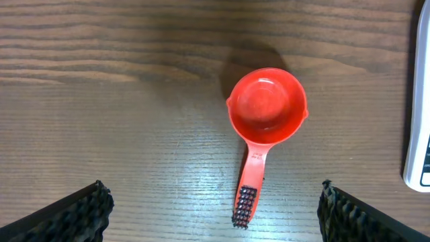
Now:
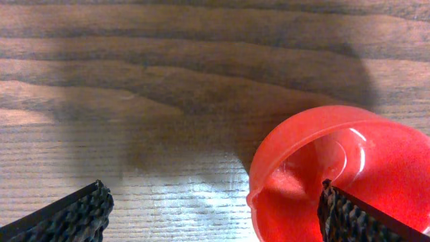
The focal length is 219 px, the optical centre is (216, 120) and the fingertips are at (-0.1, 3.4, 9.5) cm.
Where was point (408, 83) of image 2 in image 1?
[303, 66]
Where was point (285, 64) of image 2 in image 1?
[247, 56]
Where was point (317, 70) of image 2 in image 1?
[261, 59]
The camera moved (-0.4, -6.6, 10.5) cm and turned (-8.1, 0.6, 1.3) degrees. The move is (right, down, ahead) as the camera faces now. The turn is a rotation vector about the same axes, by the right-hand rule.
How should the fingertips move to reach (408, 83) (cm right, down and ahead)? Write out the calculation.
Same point in image 1: (303, 66)
Lens distortion: small
Corrected for the turn = (303, 66) rotated by (8.1, -0.6, -1.3) degrees = (303, 30)
Parallax in x = 303 - 408 = -105 px
Pixels from centre = 303 - 216 = 87 px
Depth = (focal length * move right - pixels from centre * move ahead) / parallax = (219 * (-0.4) - 87 * 10.5) / (-105) = (-87.6 - 913.5) / (-105) = -1001.1 / (-105) = 9.5 cm
Right of the camera = (x - centre x) * depth / focal length = (408 - 216) * 9.5 / 219 = 8.3 cm
Down from the camera = (y - centre y) * depth / focal length = (83 - 120) * 9.5 / 219 = -1.6 cm
Offset = (right, down, depth) - fingertips = (8.3, -1.6, 9.5) - (-0.1, 3.4, 9.5) = (8.4, -5.0, 0.0) cm
If I closed now, would that point be between the fingertips? no
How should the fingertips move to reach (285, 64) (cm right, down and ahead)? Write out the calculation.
Same point in image 1: (247, 56)
Lens distortion: small
Corrected for the turn = (247, 56) rotated by (8.1, -0.6, -1.3) degrees = (244, 20)
Parallax in y = 20 - 64 = -44 px
Pixels from centre = 20 - 120 = -100 px
Depth = (focal length * move down - pixels from centre * move ahead) / parallax = (219 * (-6.6) - (-100) * 10.5) / (-44) = (-1445.4 - (-1050)) / (-44) = -395.4 / (-44) = 9.0 cm
Right of the camera = (x - centre x) * depth / focal length = (285 - 216) * 9.0 / 219 = 2.8 cm
Down from the camera = (y - centre y) * depth / focal length = (64 - 120) * 9.0 / 219 = -2.3 cm
Offset = (right, down, depth) - fingertips = (2.8, -2.3, 9.0) - (-0.1, 3.4, 9.5) = (2.9, -5.7, -0.5) cm
If I closed now, would that point be between the fingertips? no
